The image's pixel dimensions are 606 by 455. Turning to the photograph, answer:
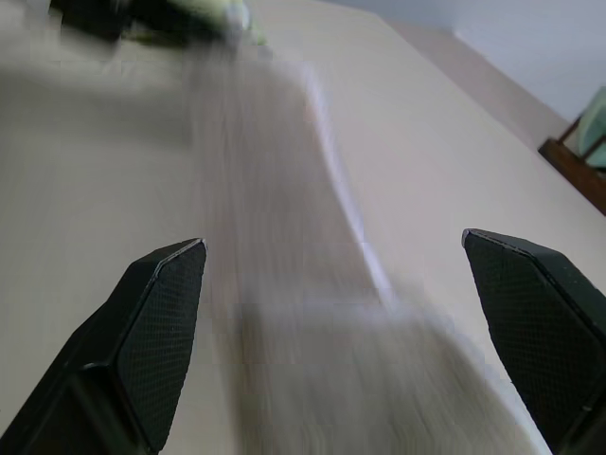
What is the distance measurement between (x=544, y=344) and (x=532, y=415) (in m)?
0.016

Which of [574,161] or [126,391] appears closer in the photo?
[126,391]

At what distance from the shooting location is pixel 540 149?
18.36 inches

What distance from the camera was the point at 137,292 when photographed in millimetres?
68

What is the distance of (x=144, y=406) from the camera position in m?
0.063

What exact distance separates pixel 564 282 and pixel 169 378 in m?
0.077

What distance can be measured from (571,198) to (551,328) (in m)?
0.427

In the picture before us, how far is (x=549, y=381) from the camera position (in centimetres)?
6.8

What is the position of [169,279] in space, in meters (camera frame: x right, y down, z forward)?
(-0.027, 0.011, 0.077)

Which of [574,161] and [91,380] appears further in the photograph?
[574,161]

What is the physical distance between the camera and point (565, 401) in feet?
0.210

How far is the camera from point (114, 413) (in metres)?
0.059

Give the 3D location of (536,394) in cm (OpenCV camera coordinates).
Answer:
(4.6, 3.2, 7.2)

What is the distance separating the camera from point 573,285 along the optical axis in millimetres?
67

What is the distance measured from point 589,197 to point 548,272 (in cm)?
44.4

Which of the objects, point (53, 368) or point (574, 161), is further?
point (574, 161)

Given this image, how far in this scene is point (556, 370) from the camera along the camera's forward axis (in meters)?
0.066

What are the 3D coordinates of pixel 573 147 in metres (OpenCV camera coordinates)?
(0.334, -0.097, 0.450)

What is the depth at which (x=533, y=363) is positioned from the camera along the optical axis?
7.3 centimetres

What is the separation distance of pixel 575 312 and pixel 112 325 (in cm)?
7.8

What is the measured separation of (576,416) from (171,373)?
73mm
